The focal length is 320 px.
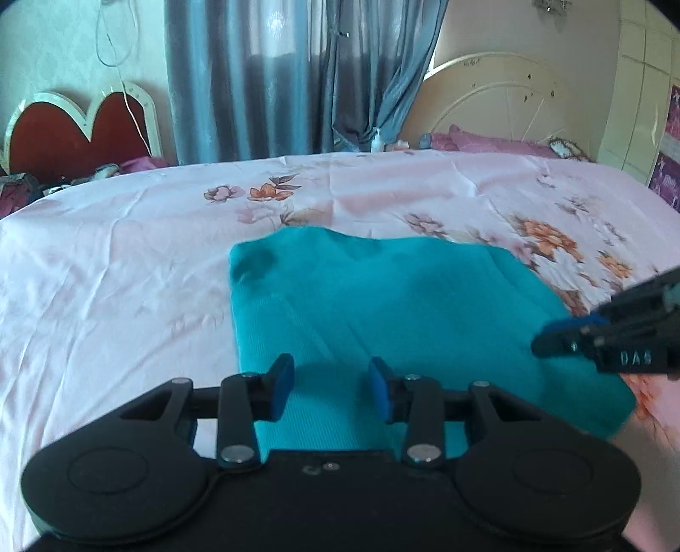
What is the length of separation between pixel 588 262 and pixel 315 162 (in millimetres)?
440

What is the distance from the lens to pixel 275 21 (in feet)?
3.451

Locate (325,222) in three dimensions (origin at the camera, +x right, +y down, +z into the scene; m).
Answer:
(-0.007, -0.076, 0.354)

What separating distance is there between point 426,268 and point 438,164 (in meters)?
0.348

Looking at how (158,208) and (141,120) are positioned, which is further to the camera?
(141,120)

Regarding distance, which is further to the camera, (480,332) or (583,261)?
(583,261)

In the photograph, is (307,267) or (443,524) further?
(307,267)

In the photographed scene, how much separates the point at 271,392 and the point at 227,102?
1.560 meters

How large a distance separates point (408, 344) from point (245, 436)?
14.3 cm

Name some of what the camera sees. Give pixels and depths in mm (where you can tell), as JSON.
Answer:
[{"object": "teal garment", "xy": [382, 306], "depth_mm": 218}, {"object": "floral bedsheet", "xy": [127, 263], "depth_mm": 289}, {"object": "red heart-shaped headboard", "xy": [80, 127]}, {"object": "white bottle", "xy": [376, 142], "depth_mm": 1454}]

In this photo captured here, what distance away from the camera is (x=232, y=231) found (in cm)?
32.7

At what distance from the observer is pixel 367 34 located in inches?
46.48

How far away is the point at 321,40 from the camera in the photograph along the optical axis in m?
1.149

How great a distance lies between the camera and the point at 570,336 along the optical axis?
0.174 metres

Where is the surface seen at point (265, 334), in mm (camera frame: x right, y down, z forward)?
(-42, 29, 195)

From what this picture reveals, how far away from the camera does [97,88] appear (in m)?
1.017

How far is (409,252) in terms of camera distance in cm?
28.2

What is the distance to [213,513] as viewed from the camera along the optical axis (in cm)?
4.3
